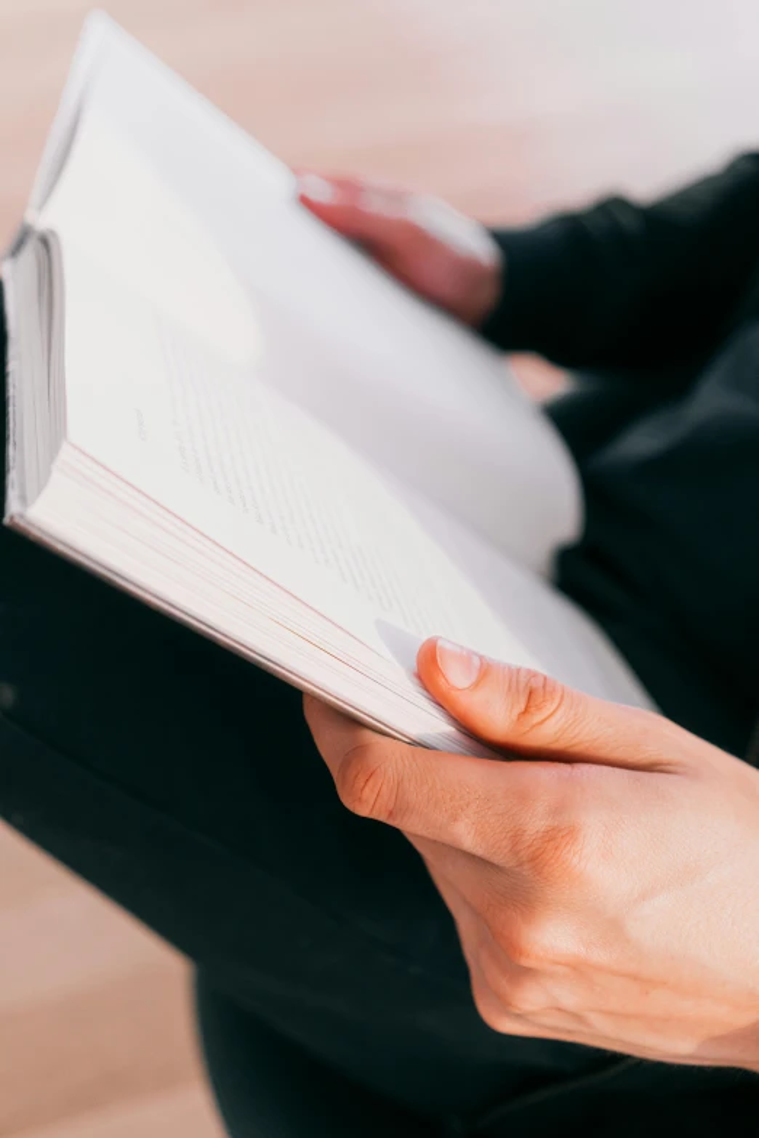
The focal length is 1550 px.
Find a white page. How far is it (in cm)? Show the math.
Position in the image: (301, 496)
Edge pixels: (66, 339), (646, 701)
Apparent size = √((646 - 66)² + (701 - 339)²) = 684 px
Physical size ≈ 17.0 cm
Depth = focal length × physical size / apparent size = 1550 × 17.0 / 684 = 38.5 cm
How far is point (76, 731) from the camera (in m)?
0.435
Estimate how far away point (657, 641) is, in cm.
53.2
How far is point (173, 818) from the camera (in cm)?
43.9
